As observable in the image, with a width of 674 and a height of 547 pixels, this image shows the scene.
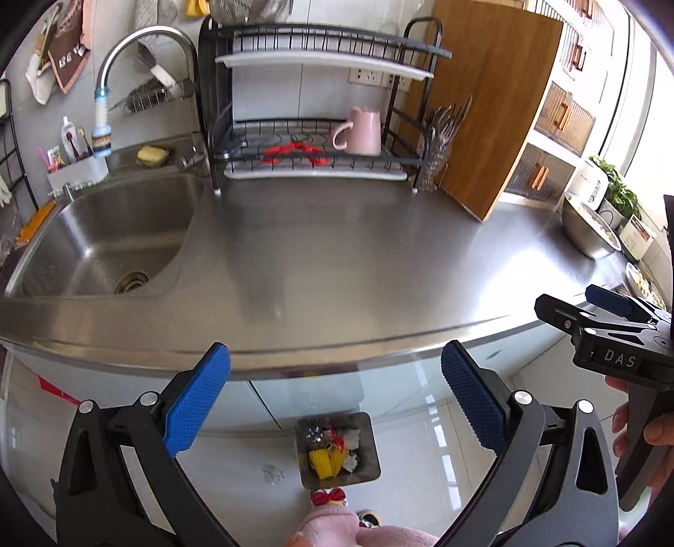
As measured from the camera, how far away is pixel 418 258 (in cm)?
38.3

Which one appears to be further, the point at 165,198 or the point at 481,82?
the point at 165,198

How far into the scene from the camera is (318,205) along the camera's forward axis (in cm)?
43.9

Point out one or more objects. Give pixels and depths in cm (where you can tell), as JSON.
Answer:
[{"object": "pink mug", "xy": [362, 131], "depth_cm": 47.9}, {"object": "grey metal trash bin", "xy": [367, 471], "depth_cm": 52.7}, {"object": "wooden board", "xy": [493, 105], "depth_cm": 36.6}, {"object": "faucet", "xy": [146, 31]}, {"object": "dish rack", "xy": [312, 139]}, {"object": "sink", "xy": [105, 248]}]

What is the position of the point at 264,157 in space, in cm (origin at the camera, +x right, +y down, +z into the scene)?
(-12.3, -19.4, 39.8)

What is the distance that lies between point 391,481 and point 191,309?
97.7cm

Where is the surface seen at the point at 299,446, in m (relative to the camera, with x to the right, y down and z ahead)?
(-0.096, 0.443, 0.543)

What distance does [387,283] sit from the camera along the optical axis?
34.1cm

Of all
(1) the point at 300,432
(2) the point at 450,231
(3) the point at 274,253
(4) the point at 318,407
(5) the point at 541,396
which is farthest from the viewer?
(5) the point at 541,396

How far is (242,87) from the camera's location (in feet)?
1.583

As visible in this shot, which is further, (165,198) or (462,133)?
(165,198)

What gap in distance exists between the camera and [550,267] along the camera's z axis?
429 mm

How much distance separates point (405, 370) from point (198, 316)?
0.330 m

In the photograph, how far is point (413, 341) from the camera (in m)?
0.287

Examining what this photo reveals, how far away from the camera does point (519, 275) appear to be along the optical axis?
0.393 meters

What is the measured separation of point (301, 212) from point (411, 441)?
969 millimetres

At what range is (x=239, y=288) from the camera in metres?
0.307

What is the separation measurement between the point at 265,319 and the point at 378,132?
448 millimetres
